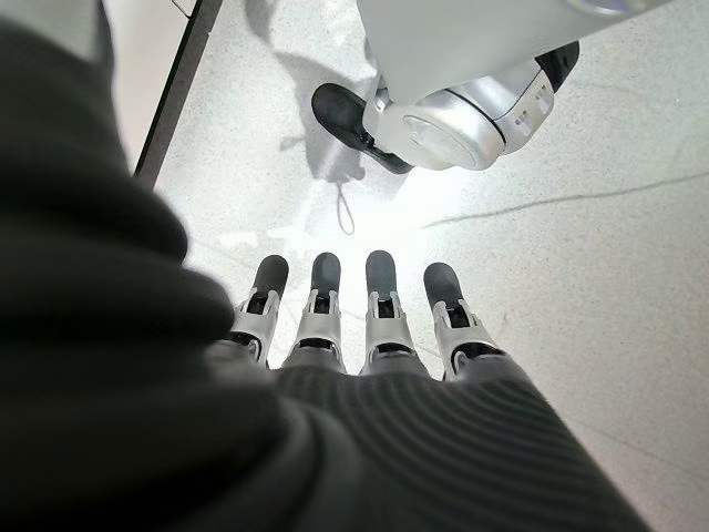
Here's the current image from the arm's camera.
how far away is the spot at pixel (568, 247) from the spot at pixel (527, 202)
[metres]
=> roughly 0.095 meters
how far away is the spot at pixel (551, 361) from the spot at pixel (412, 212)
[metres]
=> roughly 0.330 meters
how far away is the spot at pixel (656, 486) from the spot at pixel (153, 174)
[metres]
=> roughly 0.987 meters
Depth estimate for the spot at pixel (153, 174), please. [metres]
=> roughly 0.509 meters
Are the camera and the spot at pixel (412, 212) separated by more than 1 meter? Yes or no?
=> no
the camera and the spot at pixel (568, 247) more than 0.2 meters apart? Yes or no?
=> yes
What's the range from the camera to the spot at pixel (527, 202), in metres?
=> roughly 0.497 meters
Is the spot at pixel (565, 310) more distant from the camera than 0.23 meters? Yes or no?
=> yes
